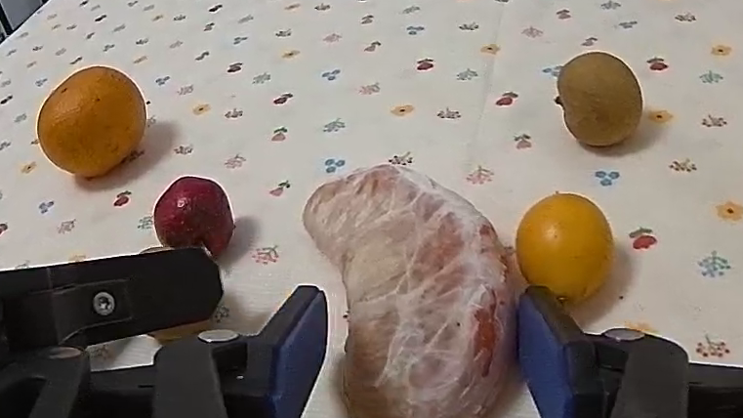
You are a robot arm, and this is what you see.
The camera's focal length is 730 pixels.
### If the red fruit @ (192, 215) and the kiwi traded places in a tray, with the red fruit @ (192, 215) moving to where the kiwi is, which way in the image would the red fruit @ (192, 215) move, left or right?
Right

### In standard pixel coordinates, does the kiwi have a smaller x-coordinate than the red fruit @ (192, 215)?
No

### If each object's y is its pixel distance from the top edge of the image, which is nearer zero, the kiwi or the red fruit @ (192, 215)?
The kiwi

